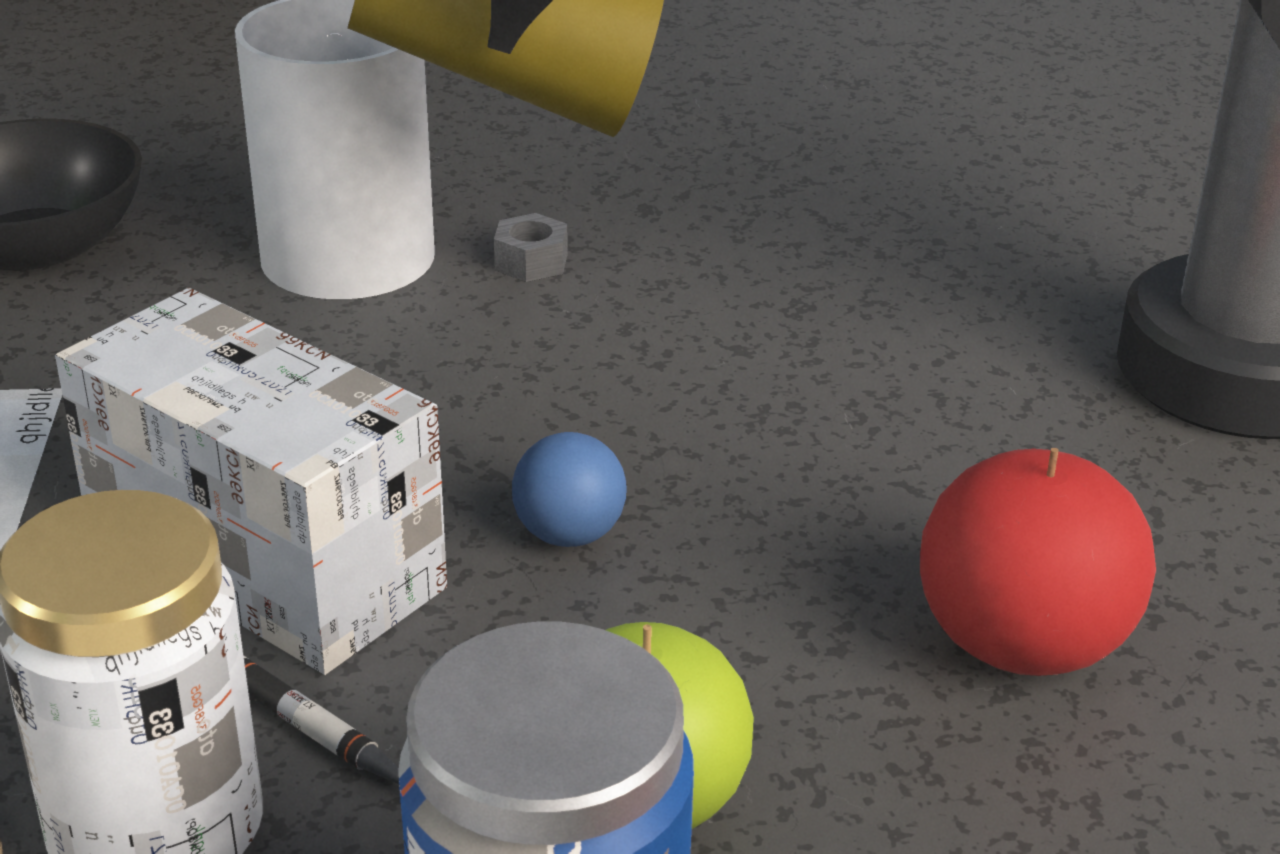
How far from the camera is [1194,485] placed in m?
0.749

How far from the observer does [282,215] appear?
0.844 meters

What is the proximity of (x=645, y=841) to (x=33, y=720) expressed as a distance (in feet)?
0.599

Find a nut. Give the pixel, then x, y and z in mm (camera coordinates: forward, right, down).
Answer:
(530, 247), at (869, -50, -83)

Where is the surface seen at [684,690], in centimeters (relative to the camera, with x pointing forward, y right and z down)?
(55.9, 1.3, 7.8)

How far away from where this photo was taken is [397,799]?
23.66 inches

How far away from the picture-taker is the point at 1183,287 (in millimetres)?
801

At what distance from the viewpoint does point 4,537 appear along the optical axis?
710 millimetres

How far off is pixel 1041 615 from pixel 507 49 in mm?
281

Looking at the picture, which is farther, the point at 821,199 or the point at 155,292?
the point at 821,199

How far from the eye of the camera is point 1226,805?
1.981ft

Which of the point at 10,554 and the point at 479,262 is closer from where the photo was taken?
the point at 10,554

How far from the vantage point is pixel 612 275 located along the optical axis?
88.3cm

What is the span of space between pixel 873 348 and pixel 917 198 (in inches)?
5.89

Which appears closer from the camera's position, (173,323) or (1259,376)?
(173,323)

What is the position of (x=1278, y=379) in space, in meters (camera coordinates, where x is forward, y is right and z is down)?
(0.757, 0.256, -0.019)

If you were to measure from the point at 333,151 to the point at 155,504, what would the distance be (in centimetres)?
31.0

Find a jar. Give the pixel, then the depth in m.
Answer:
(546, 748), 0.464 m

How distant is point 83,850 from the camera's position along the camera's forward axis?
0.550m
